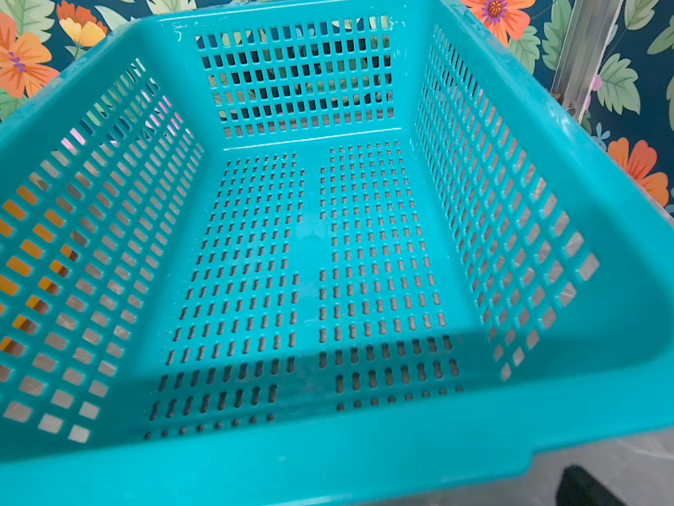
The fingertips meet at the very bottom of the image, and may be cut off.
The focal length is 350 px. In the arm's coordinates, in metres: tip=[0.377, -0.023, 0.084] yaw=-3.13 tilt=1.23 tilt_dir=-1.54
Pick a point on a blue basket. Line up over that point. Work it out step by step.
Blue basket: at (251, 289)
Where the gripper would land: (377, 485)
Offset right in the picture ≈ -0.090 m
Offset up in the picture ≈ 0.129 m
Picture right, in the arm's axes = (cos(yaw), sin(yaw)) = (cos(-3.13), sin(-3.13)) = (-1.000, -0.012)
Picture up, in the arm's axes = (-sin(yaw), cos(yaw)) = (0.012, -1.000)
Move = offset right × picture right + offset up × picture up = -0.090 × (-1.000, -0.012) + 0.129 × (0.012, -1.000) = (0.092, -0.128) m
Target = tip + move = (0.377, -0.023) + (0.092, -0.128) = (0.469, -0.151) m
Length of the move = √(0.092² + (-0.128)²) = 0.158 m
Lined up to begin with (within 0.02 m)? 0.158 ≥ 0.02, so no
